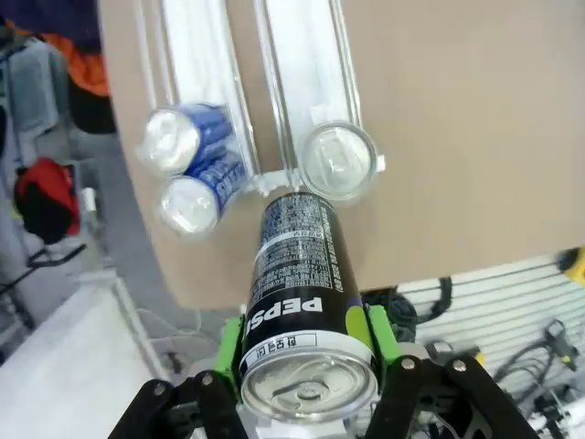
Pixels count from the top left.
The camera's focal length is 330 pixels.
Query: Work out how far the black Pepsi can at (296,273) is from the camera's viewpoint. Answer in centimeters. No need to be exact.
Result: Roughly 14 centimeters from the viewpoint.
Query: Taking the spot at pixel (140,114) as the closer one, how much farther is the spot at pixel (95,14), in centimeters? No need to be exact.
Result: The spot at pixel (95,14) is farther by 22 centimeters.
Query: Tell me: the spot at pixel (504,375) or the spot at pixel (374,142), which is nearer the camera?
Result: The spot at pixel (374,142).
Query: What's the depth to the spot at pixel (376,348), in centimeters? No need to be exact.
Result: 12 centimeters, roughly.
